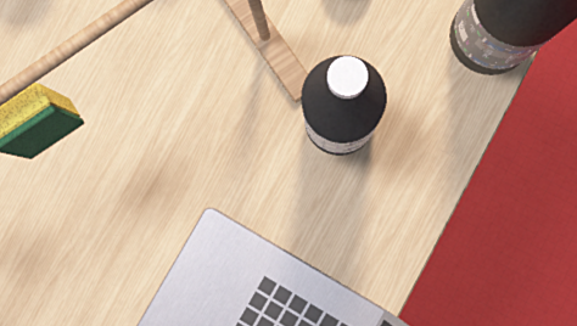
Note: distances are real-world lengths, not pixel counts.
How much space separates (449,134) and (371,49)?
125 millimetres

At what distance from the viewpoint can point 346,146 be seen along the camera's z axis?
0.855 meters

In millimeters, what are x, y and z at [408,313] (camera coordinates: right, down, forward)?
(247, 311, 1858)

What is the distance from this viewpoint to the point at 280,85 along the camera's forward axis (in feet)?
3.202

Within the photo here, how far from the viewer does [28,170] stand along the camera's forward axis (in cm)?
98.0

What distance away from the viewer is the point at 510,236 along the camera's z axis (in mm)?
1861

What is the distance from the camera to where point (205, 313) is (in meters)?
0.950

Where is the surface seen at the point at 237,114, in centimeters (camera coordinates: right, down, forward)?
(-5.6, -5.3, 97.5)

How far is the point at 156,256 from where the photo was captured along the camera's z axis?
0.968 m

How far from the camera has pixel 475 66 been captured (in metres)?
0.943

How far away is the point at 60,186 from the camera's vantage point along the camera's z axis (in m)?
0.977

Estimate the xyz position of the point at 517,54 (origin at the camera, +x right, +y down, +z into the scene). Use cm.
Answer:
(21.7, -10.3, 84.8)

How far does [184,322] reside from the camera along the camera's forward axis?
0.950 metres
